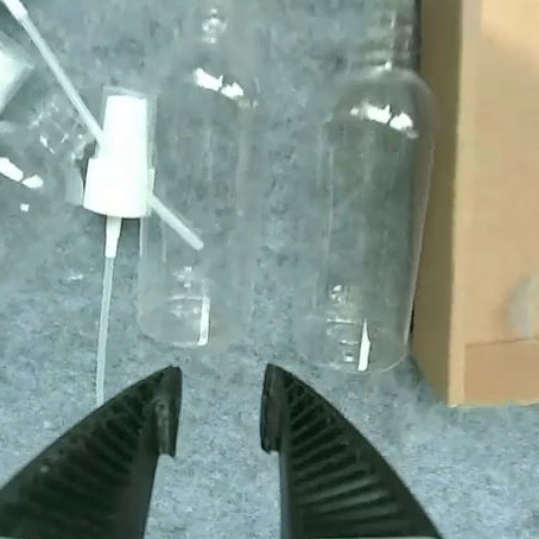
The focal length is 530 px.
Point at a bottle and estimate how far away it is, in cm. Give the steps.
Position in the image: (194, 291)
Endpoints: (155, 170), (258, 178)
Span in pixels = sqrt((258 - 155)^2 + (178 - 170)^2) = 103 px
True span: about 3.9 cm
Distance from the camera = focal length * true span / span in pixels = 530 * 3.9 / 103 = 20.1 cm
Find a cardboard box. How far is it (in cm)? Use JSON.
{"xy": [502, 305], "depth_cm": 21.6}
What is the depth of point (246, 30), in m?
0.184
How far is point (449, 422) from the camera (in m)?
0.239
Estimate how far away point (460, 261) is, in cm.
16.5
